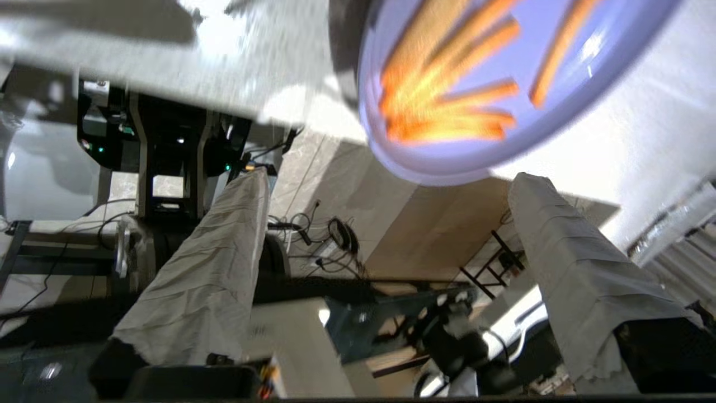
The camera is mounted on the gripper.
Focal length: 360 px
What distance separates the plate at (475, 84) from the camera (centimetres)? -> It's about 23.0 cm away.
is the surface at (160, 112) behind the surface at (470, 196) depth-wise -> No.
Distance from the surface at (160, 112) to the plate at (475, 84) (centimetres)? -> approx 74.2 cm
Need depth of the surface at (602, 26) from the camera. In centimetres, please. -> Roughly 23.1 cm from the viewpoint.
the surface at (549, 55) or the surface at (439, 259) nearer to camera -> The surface at (549, 55) is closer to the camera.
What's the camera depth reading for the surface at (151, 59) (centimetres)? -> 15.0 cm, roughly.
